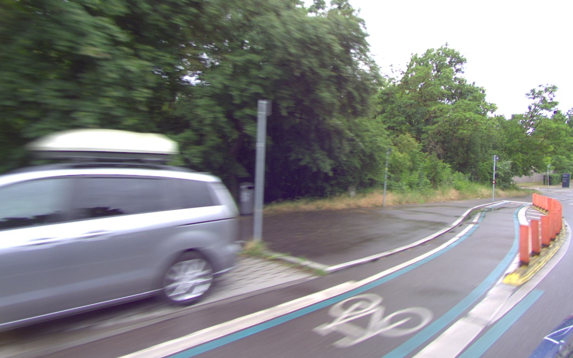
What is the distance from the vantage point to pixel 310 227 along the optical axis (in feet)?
28.6

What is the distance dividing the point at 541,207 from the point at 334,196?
1095 cm

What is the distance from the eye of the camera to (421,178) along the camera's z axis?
20269mm

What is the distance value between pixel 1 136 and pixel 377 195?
13848 mm

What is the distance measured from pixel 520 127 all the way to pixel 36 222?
125 feet

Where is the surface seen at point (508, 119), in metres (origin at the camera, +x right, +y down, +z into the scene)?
(22.81, -5.90, 33.60)

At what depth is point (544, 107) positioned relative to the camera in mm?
31570

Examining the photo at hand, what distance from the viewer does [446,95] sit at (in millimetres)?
29836

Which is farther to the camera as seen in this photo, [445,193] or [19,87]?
[445,193]

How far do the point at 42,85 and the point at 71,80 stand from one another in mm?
622

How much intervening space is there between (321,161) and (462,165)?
25540mm

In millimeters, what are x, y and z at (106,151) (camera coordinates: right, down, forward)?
(-2084, -309, 3833)

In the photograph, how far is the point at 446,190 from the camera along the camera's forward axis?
2053cm

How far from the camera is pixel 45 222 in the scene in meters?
3.09

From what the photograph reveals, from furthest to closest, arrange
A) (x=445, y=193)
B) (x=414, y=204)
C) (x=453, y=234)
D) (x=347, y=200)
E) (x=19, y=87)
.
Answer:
(x=445, y=193) → (x=414, y=204) → (x=347, y=200) → (x=453, y=234) → (x=19, y=87)

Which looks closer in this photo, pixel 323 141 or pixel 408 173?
pixel 323 141

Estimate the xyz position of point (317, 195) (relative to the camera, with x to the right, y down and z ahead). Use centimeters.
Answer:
(140, 74, 1510)

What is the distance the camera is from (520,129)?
98.1ft

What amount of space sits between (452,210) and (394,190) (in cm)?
359

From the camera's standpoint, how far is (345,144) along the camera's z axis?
38.2 ft

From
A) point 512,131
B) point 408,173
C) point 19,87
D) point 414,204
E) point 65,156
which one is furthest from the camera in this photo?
point 512,131

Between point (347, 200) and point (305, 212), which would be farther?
point (347, 200)

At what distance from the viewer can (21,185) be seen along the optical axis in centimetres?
312
